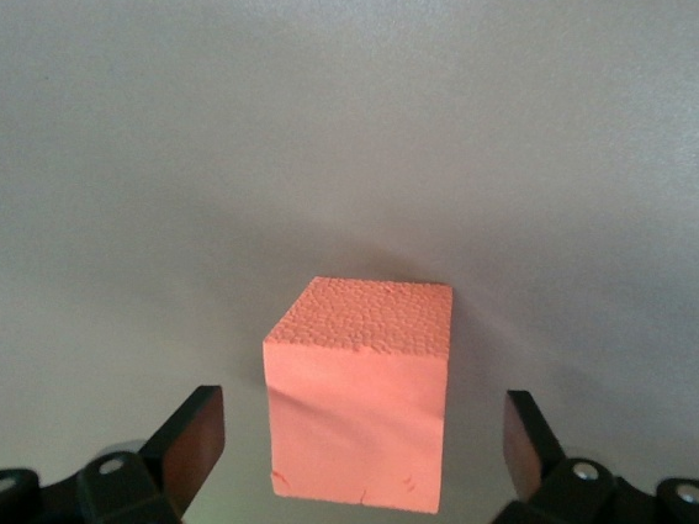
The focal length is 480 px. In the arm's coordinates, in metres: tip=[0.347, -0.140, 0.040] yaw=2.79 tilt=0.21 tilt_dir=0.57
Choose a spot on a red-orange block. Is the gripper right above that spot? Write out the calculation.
Red-orange block: pixel (356, 406)
Spot straight below the gripper: (364, 413)
Offset right in the picture ~ 0.000 m
Offset up in the picture ~ 0.009 m
Picture right, in the arm's axes = (cos(yaw), sin(yaw)) = (cos(2.79), sin(2.79)) = (-0.939, 0.344)
Picture up, in the arm's axes = (-sin(yaw), cos(yaw)) = (-0.344, -0.939)
Move = offset right * picture right + offset up * picture up = 0.000 * (-0.939, 0.344) + 0.009 * (-0.344, -0.939) = (-0.003, -0.008) m
New position = tip + move = (0.347, -0.140) + (-0.003, -0.008) = (0.344, -0.148) m
Distance to move = sqrt((-0.003)**2 + (-0.008)**2) = 0.009 m
Lined up (within 0.02 m)? 0.009 < 0.02, so yes
